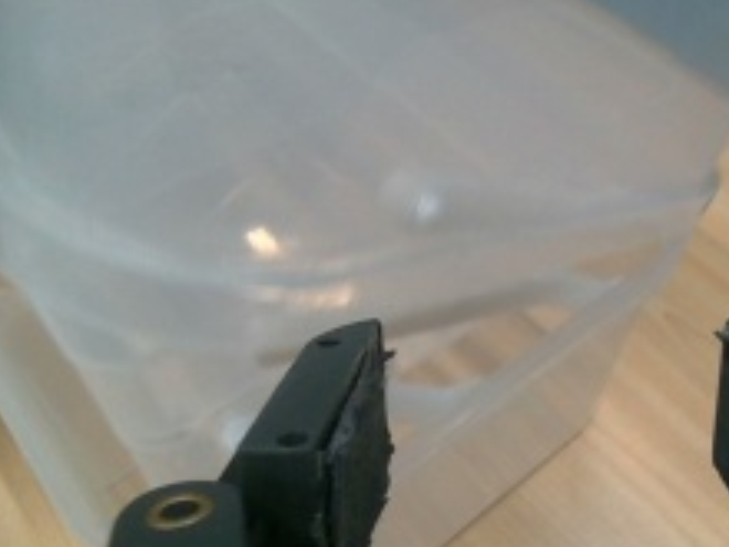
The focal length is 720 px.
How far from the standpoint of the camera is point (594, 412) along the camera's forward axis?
279 mm

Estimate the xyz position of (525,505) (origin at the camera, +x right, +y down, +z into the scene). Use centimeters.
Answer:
(5.9, 8.6, 25.6)

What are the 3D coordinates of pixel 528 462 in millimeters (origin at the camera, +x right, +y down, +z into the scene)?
(59, 69, 253)

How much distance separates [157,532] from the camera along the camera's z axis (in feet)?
0.218

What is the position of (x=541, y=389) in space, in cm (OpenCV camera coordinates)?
(5.5, 3.6, 21.8)

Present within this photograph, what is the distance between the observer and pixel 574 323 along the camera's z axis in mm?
189

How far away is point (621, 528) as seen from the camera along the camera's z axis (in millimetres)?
248

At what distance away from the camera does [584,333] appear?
7.42 inches

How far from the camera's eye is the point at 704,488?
0.256 meters

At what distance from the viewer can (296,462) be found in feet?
0.232

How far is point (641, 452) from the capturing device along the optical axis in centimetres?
26.8

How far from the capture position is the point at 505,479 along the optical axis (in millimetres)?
248

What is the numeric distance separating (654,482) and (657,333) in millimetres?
75
